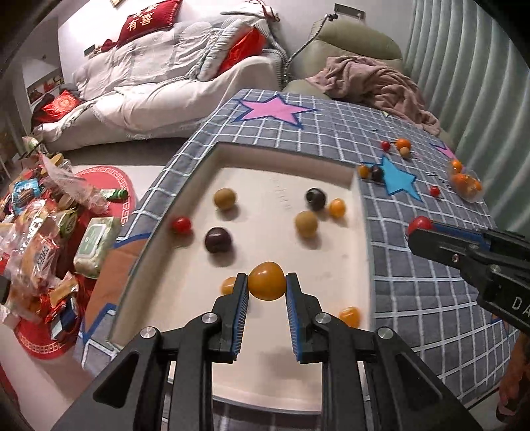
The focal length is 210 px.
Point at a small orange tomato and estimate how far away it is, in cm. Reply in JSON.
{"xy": [401, 143], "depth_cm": 36.1}
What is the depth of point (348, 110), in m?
0.501
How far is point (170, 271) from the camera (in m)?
0.186
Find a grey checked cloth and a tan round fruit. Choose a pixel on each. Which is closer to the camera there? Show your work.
Grey checked cloth: at (422, 298), depth ≈ 17.7 cm
Tan round fruit: at (306, 222), depth ≈ 20.4 cm
Comparison: 17.7 < 20.4
Closer: grey checked cloth
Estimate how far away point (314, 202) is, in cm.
23.1
